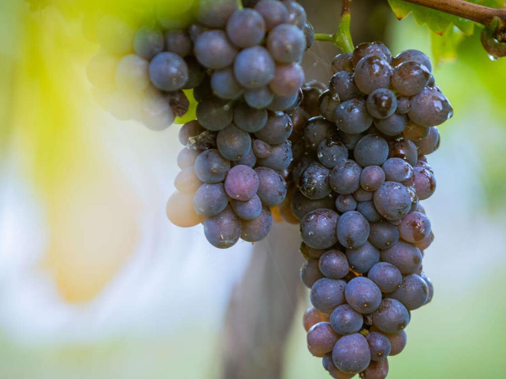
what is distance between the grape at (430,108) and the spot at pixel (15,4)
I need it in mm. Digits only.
197

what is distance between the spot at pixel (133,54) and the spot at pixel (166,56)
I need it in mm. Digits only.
12

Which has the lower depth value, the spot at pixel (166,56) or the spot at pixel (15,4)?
spot at pixel (166,56)

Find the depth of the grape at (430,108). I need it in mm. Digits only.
252

